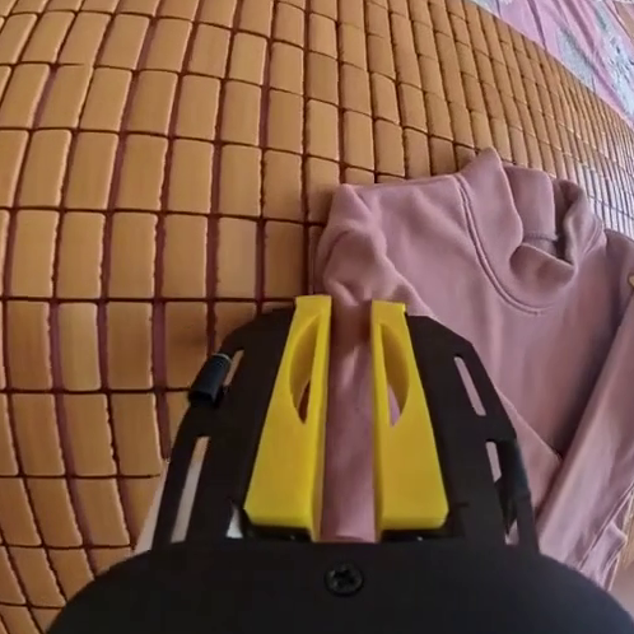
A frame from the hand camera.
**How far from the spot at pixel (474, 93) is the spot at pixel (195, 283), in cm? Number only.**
29.9

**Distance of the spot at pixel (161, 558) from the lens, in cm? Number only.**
5.1

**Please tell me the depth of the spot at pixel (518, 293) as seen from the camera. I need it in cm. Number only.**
25.6

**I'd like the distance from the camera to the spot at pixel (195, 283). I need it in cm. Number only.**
17.8

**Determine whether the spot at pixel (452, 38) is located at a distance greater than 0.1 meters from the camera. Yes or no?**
yes

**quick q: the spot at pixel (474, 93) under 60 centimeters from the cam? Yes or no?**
yes

